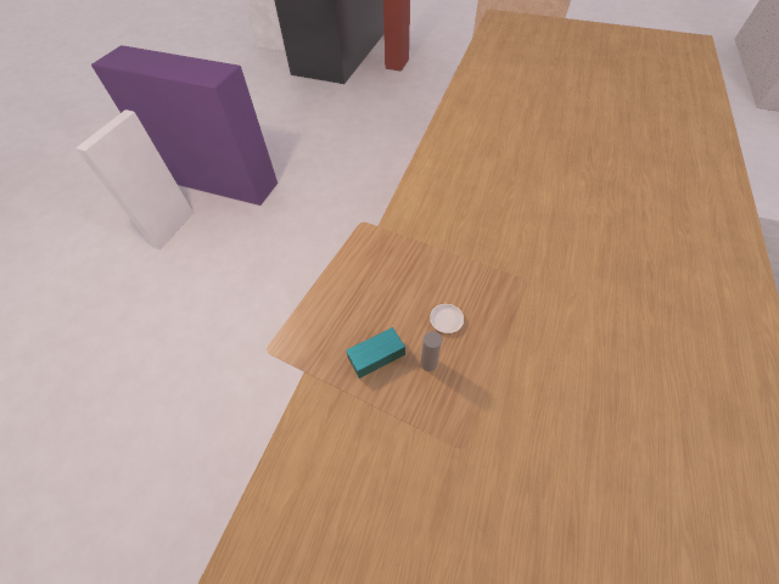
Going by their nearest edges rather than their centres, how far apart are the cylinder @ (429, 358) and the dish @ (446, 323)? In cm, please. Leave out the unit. 4.4
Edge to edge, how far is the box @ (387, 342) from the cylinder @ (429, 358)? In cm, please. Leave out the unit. 2.7
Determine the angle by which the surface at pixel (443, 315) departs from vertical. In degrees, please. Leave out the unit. 89
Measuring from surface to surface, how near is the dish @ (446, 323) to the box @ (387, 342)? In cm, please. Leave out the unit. 6.5
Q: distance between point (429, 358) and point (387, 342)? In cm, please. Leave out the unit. 7.3
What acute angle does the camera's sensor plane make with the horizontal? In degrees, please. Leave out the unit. 35
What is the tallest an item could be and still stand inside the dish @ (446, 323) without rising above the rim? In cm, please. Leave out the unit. 0.7
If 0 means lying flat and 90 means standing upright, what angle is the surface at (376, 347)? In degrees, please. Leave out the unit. 0
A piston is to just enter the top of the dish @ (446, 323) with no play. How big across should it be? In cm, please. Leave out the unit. 5.4
